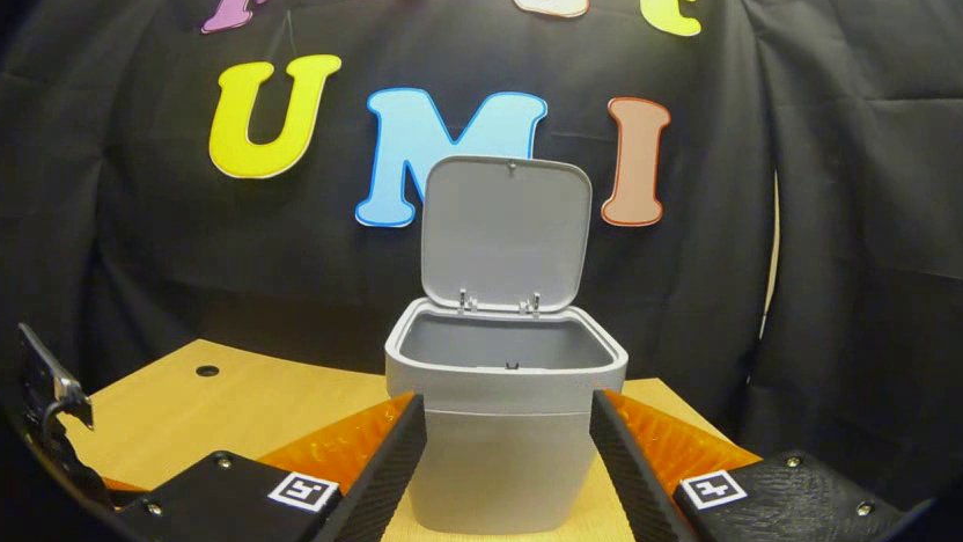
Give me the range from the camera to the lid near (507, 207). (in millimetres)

416 mm

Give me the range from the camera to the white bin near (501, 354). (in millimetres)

451 mm

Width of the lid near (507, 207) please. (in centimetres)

20 cm

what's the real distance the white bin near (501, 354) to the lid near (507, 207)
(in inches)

8 in

